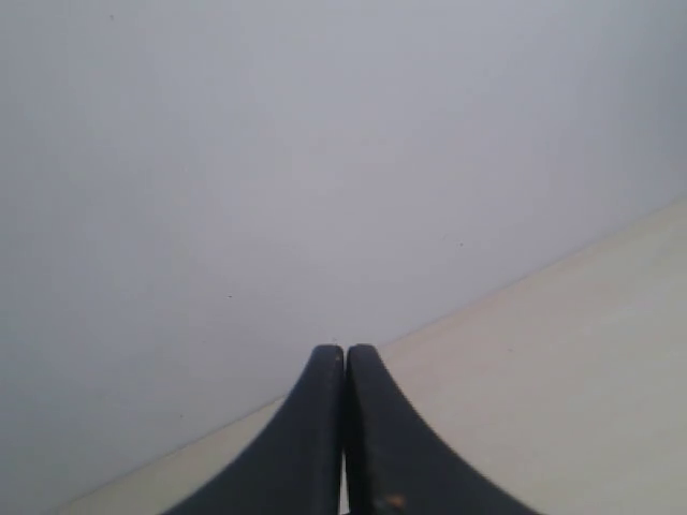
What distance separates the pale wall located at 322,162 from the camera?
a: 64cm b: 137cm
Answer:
a: 64cm
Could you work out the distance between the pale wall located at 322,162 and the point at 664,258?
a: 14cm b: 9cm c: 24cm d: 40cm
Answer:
d: 40cm
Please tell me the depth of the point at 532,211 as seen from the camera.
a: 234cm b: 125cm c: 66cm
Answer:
c: 66cm
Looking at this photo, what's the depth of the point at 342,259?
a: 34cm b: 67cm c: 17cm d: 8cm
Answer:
b: 67cm
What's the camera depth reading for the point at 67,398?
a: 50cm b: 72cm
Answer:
b: 72cm
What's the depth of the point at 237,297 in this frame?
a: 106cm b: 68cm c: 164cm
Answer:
b: 68cm
